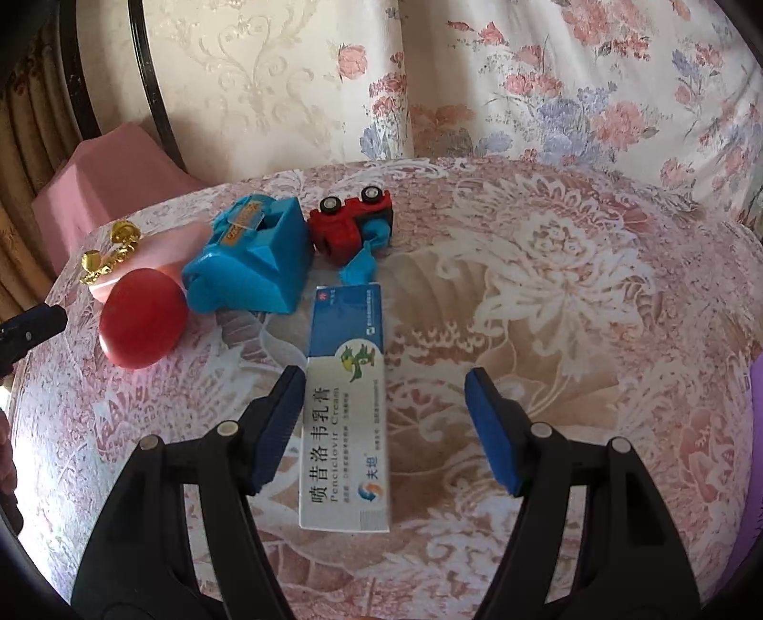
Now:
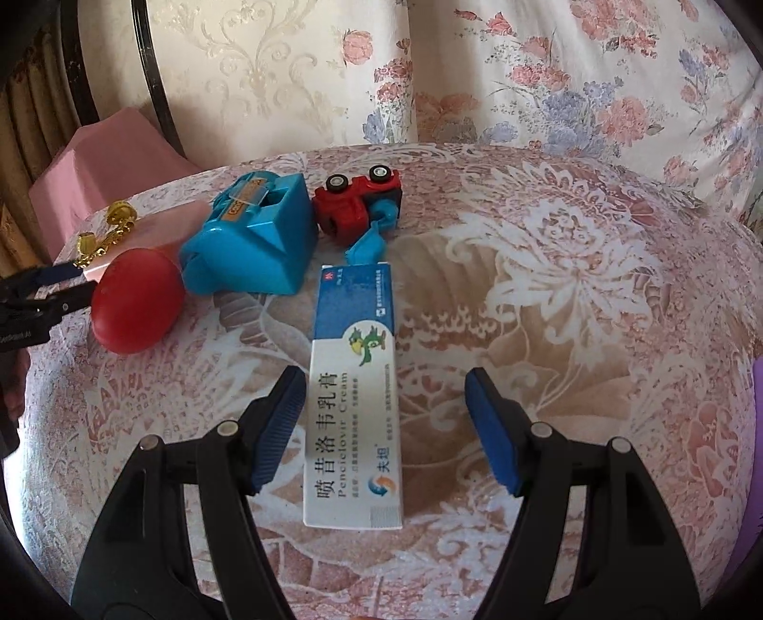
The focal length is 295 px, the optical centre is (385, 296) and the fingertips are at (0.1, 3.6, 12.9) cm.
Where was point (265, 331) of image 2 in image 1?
[265, 348]
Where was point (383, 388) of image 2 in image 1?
[372, 402]
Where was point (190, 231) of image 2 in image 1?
[192, 252]
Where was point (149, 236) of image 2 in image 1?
[153, 256]
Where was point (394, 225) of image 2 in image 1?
[386, 244]
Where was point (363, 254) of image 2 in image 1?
[355, 273]
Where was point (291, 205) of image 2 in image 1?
[286, 228]
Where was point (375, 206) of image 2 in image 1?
[367, 226]
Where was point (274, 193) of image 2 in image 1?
[271, 216]
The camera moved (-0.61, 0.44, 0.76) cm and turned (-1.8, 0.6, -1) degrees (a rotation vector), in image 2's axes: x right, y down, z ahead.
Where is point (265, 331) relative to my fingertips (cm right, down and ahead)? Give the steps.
In image 1: (265, 348)
Lens distortion: small
Without the rotation = (265, 348) rotated by (1.8, -0.6, 1) degrees = (261, 337)
Shift in y = 337 - 331 = 6 px, too small to triangulate
Estimated depth ≈ 14.3 cm
Right of the camera ≈ -6.2 cm
Down from the camera ≈ 1.8 cm
From the fingertips = (right, down, depth) - fingertips = (-6.2, 1.8, 14.3) - (0.1, 3.6, 12.9) = (-6.3, -1.8, 1.4) cm
If I closed now, would that point be between the fingertips? no
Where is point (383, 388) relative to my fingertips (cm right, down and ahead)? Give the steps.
In image 1: (372, 402)
Lens distortion: small
Without the rotation = (372, 402) rotated by (1.8, -0.6, 1) degrees = (367, 391)
Shift in x = 367 - 383 = -16 px
Pixels from centre = 367 - 385 = -18 px
Depth = (focal length · move right - pixels from centre · move ahead) / shift = (295 · (-0.61) - (-18) · 0.76) / (-16) = (-179.95 - (-13.68)) / (-16) = -166.27 / (-16) = 10.4 cm
Right of the camera ≈ -0.1 cm
Down from the camera ≈ 3.4 cm
From the fingertips = (right, down, depth) - fingertips = (-0.1, 3.4, 10.4) - (0.1, 3.6, 12.9) = (-0.2, -0.2, -2.5) cm
If I closed now, would that point be between the fingertips? yes
